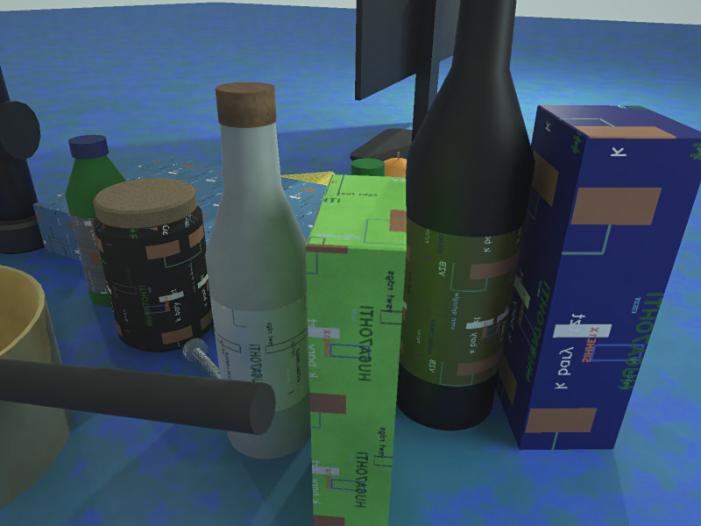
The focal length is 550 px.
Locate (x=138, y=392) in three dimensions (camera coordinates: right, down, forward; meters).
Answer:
(-0.097, 0.059, 0.250)

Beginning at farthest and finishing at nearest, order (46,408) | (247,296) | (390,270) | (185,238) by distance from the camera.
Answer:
(185,238) > (46,408) > (247,296) > (390,270)

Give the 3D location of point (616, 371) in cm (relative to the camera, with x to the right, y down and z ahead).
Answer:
(16.5, 6.7, 33.7)

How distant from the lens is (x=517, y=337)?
14.60 inches

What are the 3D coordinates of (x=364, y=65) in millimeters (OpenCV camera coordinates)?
(19, -254, 700)

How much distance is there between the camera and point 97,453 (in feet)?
1.184

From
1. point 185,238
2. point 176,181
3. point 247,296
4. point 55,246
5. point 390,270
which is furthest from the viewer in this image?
point 55,246

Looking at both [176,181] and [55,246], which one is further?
[55,246]

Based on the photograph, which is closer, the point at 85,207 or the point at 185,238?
the point at 185,238

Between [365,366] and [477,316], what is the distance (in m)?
0.120

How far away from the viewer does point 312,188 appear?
0.650 meters

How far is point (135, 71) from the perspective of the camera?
1750 mm

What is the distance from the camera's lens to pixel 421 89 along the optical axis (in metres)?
0.912

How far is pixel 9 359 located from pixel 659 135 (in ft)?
1.182

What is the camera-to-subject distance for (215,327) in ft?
1.080

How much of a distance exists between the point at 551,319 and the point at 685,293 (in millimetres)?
326

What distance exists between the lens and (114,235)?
404 millimetres

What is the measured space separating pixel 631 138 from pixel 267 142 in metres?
0.182

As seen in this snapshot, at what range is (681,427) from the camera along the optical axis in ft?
1.275

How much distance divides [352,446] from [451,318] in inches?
4.33

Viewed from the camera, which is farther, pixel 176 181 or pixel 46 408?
pixel 176 181

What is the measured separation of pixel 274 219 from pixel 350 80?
4.786 ft

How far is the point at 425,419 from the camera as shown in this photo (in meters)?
0.384
